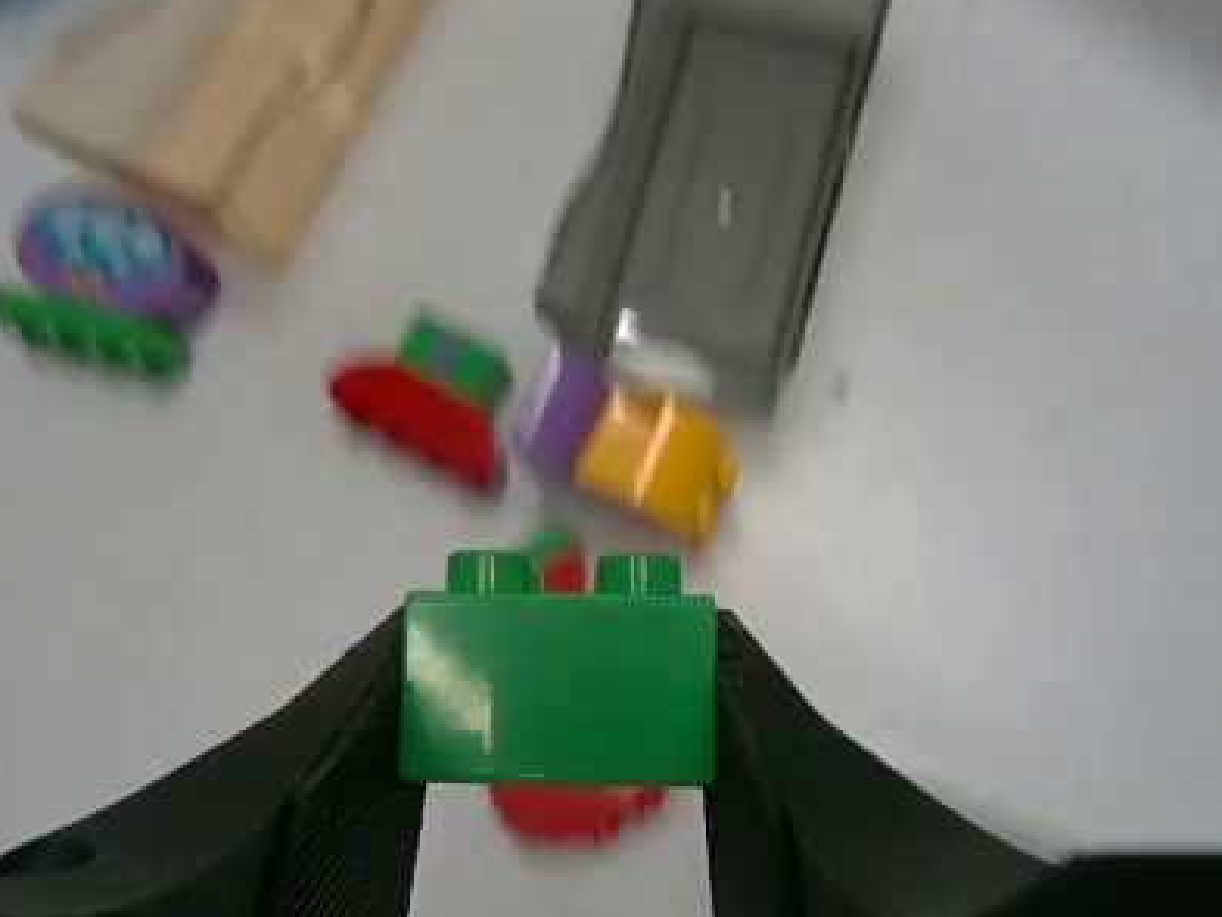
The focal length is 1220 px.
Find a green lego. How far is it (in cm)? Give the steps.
Pixel: (579, 691)
Endpoints: (404, 665), (712, 672)
Apparent size = sqrt((712 - 404)**2 + (672 - 665)**2) = 308 px
True size ~ 3.2 cm
Distance from the camera = focal length * true size / apparent size = 1220 * 3.2 / 308 = 12.7 cm
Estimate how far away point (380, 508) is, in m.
0.423
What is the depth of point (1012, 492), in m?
0.406
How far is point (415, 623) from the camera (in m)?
0.129
